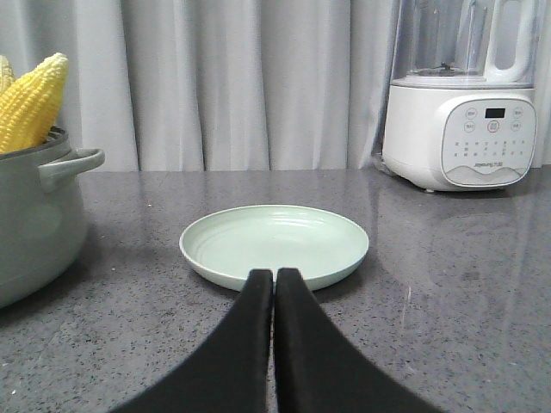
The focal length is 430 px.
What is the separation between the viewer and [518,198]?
0.657m

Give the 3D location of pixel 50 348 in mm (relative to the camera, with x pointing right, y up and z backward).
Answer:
(-165, -113, -317)

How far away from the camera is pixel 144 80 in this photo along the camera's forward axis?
0.771 metres

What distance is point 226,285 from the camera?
0.375 metres

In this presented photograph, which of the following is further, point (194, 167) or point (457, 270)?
point (194, 167)

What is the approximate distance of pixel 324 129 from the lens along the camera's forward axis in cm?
80.6

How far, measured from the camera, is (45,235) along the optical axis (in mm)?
360

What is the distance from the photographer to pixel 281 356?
0.090 metres

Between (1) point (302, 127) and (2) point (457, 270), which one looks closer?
(2) point (457, 270)

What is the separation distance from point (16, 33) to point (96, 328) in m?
0.609

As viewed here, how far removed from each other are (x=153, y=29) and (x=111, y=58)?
0.289 ft

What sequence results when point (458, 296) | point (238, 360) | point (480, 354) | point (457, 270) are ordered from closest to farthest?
1. point (238, 360)
2. point (480, 354)
3. point (458, 296)
4. point (457, 270)

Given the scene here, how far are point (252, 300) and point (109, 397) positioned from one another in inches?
8.91

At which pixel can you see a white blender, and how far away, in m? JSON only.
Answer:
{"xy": [460, 112], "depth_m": 0.604}

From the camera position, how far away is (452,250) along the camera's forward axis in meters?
0.479

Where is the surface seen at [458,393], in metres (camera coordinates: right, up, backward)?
(0.117, -0.128, -0.275)

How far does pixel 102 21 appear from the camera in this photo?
2.368ft

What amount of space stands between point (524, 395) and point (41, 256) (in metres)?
0.369
